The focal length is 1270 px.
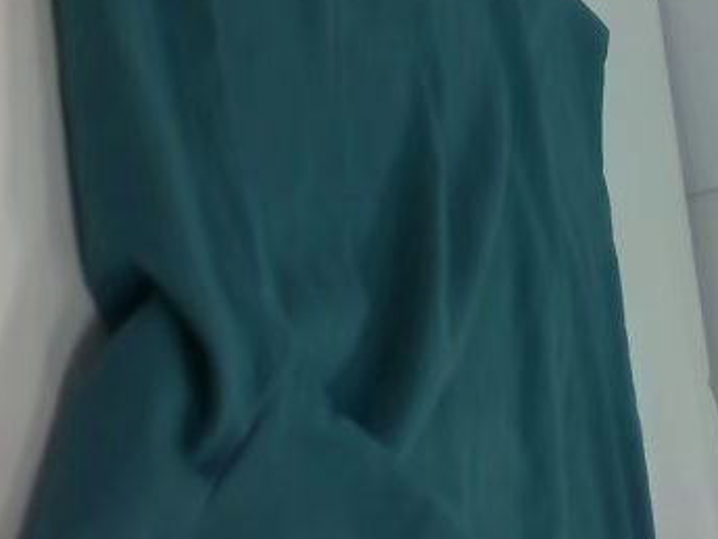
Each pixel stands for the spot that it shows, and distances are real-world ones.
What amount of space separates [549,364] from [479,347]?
75 mm

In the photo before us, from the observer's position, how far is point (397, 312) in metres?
0.38

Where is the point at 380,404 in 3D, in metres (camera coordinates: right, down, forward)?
(0.006, 0.037, 0.349)

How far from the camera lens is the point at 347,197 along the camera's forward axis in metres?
0.39

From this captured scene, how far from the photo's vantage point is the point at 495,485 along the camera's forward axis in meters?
0.45

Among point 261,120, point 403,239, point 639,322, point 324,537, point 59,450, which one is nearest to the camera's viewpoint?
point 59,450

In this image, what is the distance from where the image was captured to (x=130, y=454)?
23.9cm

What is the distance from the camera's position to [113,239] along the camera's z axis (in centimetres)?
26.0

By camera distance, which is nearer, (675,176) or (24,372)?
(24,372)

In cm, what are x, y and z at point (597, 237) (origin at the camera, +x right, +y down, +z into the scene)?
(12.7, -1.7, 67.1)

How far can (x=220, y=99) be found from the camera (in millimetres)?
297

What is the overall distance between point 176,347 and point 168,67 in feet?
0.23

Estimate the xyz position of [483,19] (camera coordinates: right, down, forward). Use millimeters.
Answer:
(56, -113, 573)

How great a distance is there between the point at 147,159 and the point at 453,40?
11.01 inches

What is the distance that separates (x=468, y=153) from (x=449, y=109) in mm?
19

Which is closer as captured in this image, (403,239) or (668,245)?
(403,239)

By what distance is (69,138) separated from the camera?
10.62 inches

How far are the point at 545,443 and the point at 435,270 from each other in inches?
4.99

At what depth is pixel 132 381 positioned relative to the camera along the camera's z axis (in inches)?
9.69

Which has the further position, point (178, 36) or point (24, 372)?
point (178, 36)

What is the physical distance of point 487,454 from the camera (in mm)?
445

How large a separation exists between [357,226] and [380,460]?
3.86 inches

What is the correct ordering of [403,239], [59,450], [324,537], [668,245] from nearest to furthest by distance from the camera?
1. [59,450]
2. [324,537]
3. [403,239]
4. [668,245]
